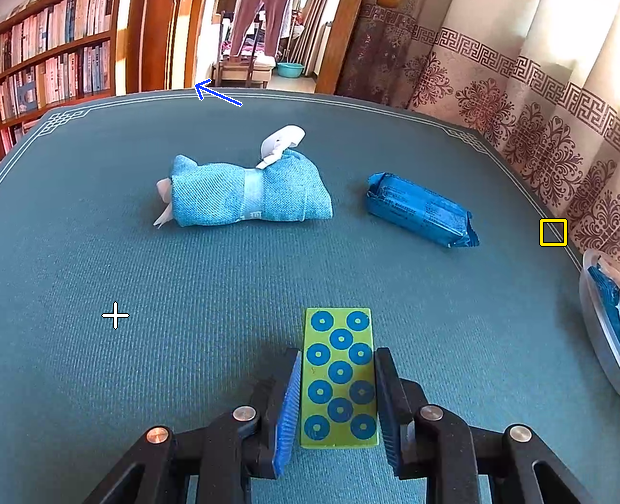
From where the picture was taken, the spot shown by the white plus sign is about five inches away.
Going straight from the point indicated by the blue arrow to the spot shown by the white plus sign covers one hundred six inches.
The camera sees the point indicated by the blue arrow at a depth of eighty-six inches.
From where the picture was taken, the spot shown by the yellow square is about twelve inches away.
